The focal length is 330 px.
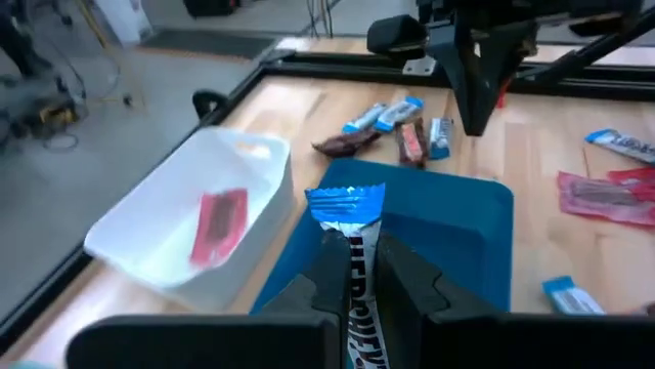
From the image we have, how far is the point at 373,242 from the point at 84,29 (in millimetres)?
5141

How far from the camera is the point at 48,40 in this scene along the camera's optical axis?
11.104 feet

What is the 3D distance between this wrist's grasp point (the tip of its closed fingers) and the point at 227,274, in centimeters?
23.9

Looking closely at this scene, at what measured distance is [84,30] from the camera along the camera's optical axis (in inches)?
151.14

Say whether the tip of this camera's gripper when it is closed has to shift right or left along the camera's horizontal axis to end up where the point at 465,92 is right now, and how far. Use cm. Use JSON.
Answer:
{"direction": "right", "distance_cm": 9.8}

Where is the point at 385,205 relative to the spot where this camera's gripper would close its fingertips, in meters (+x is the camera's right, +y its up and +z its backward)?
(0.054, -0.002, -0.277)

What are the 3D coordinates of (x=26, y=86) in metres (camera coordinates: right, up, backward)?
(-2.668, 0.885, -2.880)

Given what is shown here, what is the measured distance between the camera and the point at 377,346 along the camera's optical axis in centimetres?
10.2

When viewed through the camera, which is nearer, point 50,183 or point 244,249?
point 244,249

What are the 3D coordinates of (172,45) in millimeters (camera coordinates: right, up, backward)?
(-1584, 1423, -3301)

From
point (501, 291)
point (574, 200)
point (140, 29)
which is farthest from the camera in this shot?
point (140, 29)

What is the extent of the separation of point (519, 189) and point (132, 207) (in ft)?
1.442

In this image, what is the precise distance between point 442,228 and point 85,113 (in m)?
3.036

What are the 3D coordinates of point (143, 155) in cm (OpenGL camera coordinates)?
(-116.4, 20.2, -205.7)

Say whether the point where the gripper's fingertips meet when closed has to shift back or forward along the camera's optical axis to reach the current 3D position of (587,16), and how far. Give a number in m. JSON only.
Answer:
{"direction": "forward", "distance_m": 0.100}

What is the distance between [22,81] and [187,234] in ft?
12.415

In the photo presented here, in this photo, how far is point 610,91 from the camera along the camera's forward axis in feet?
1.584

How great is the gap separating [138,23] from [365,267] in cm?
438.5

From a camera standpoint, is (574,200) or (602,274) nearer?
(602,274)

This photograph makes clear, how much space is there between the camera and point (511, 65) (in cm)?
25.8

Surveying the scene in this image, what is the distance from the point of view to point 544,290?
29.7cm

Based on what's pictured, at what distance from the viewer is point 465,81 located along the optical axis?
0.859 feet

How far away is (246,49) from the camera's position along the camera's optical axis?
9.847ft

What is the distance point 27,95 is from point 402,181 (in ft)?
11.908

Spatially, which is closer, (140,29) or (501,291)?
(501,291)

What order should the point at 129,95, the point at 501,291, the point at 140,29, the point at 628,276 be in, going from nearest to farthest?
1. the point at 501,291
2. the point at 628,276
3. the point at 129,95
4. the point at 140,29

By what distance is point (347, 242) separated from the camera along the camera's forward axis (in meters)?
0.098
